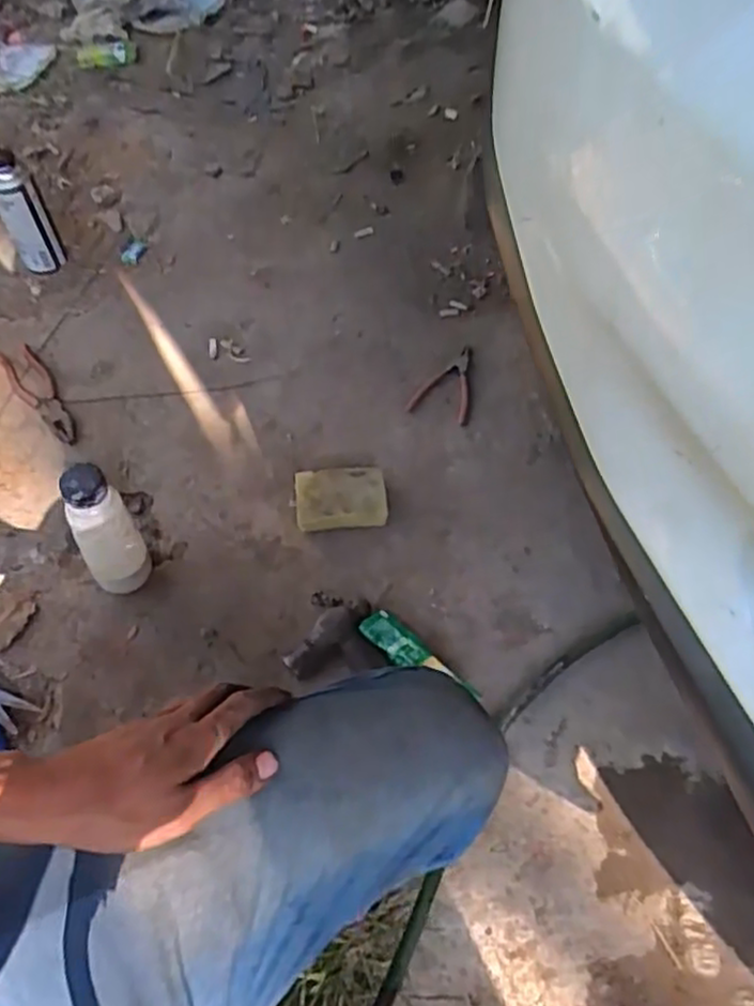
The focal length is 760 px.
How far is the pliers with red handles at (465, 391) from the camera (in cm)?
101.2
